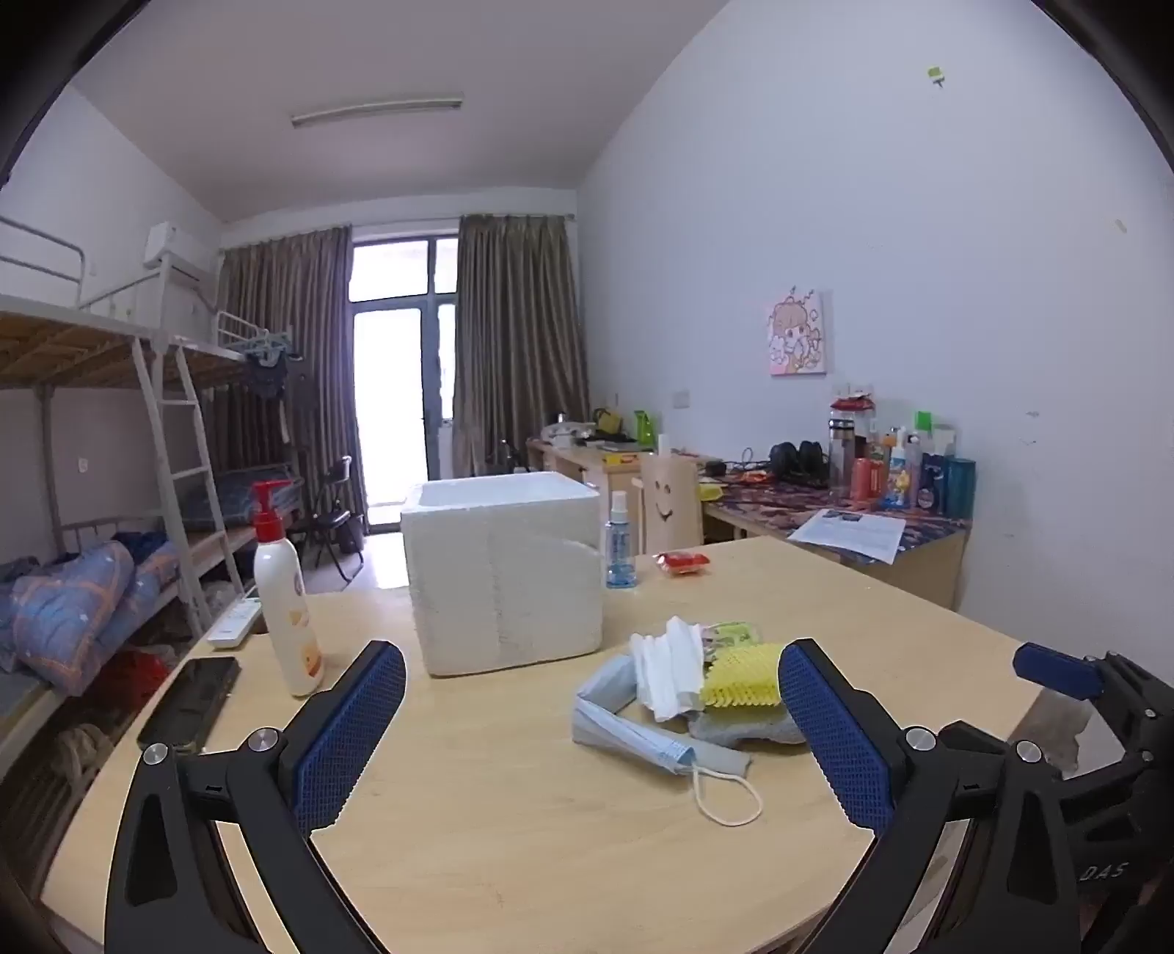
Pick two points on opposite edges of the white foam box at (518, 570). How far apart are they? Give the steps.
Physical size ≈ 17.1 cm
Edges: (409, 581), (600, 563)
Size in the image = √((600 - 409)² + (581 - 563)²) = 192 px
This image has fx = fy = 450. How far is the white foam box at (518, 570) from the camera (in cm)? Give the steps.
Distance from the camera = focal length · physical size / size in the image = 450 · 17.1 / 192 = 40.1 cm
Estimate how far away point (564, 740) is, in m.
0.31
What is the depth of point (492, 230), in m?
3.29
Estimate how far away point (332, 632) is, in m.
0.46
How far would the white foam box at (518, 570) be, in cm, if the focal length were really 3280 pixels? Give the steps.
Distance from the camera = focal length · physical size / size in the image = 3280 · 17.1 / 192 = 292.1 cm
